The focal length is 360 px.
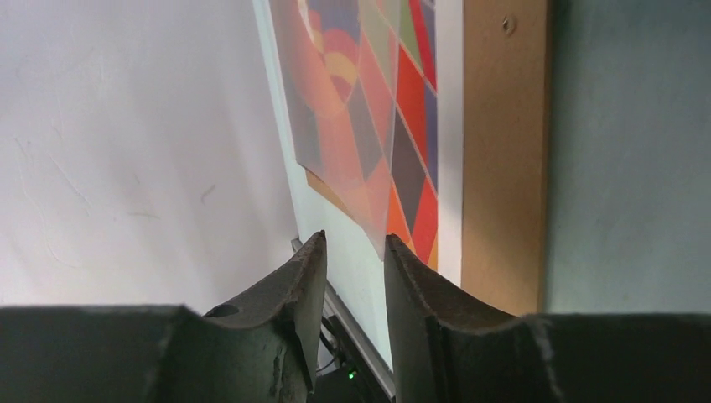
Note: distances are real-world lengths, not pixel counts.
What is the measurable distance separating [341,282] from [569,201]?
304mm

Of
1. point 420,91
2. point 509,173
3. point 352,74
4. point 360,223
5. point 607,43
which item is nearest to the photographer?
point 607,43

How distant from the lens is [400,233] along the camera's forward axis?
0.208m

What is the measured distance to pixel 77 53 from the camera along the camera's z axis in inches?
17.86

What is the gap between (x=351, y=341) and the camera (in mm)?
383

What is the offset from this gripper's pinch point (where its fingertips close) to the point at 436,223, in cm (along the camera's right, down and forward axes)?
(3.8, -0.7, 2.1)

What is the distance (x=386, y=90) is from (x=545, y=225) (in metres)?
0.104

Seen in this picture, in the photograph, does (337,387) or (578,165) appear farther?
(337,387)

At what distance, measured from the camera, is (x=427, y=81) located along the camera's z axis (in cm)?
15.0

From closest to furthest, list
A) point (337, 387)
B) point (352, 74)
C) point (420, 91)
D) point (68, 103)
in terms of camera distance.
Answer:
point (420, 91)
point (352, 74)
point (337, 387)
point (68, 103)

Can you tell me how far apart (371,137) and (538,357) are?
0.191m

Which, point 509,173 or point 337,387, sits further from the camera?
point 337,387

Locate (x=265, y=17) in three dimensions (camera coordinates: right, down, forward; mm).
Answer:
(-101, -200, 389)

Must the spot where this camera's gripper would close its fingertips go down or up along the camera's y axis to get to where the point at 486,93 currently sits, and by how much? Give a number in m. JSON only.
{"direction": "up", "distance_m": 0.053}

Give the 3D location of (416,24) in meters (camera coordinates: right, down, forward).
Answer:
(0.024, -0.073, 0.148)

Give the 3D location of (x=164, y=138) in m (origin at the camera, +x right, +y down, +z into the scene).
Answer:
(-0.280, -0.091, 0.519)

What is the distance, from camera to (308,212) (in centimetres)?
44.2

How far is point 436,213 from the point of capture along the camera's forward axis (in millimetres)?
168

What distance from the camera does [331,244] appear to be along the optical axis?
37.7 cm

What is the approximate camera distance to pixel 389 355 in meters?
0.301

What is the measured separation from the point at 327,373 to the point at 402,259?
1.056 feet

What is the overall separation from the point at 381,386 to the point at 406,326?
293 millimetres

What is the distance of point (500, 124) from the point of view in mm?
119

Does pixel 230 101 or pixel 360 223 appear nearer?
pixel 360 223

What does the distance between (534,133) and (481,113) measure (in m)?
0.023

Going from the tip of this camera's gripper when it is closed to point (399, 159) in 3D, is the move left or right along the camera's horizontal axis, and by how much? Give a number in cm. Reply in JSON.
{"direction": "right", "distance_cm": 2.3}

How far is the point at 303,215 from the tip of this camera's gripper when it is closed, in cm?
33.6
